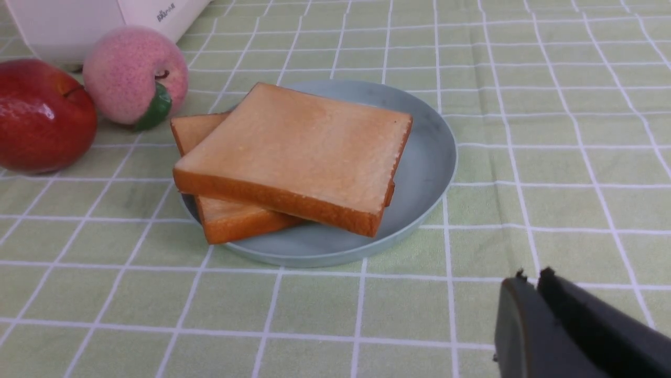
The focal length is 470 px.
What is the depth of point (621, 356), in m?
0.08
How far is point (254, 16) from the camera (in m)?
0.55
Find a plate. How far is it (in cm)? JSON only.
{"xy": [313, 244], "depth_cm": 28.7}
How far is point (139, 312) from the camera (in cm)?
26.7
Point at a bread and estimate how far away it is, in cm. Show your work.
Pixel: (299, 156)
Opposite edges: (211, 133), (393, 176)
Apparent span = sqrt((393 - 211)^2 + (176 - 133)^2) = 187 px
Real span: about 11.5 cm
Depth = focal length * real span / apparent span = 470 * 11.5 / 187 = 28.9 cm
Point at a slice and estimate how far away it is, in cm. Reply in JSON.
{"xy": [234, 221], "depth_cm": 26.4}
